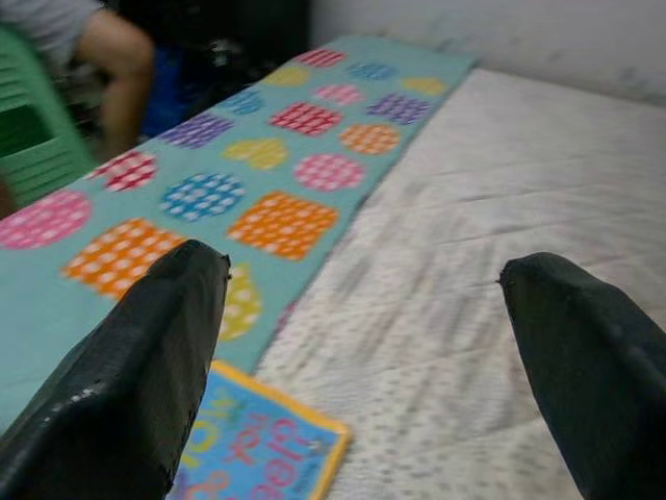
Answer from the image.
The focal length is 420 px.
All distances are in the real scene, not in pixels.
- est. distance the spot at pixel [26, 239] to the spot at pixel [408, 480]: 23.4 inches
- est. distance the spot at pixel [48, 281] to the spot at pixel [427, 356]: 19.3 inches
- est. distance the spot at pixel [27, 114] to the spot at pixel [492, 206]: 42.8 inches
- the spot at pixel [408, 480] range from camera: 15.6 inches
- the spot at pixel [191, 390] camera distance: 3.2 inches
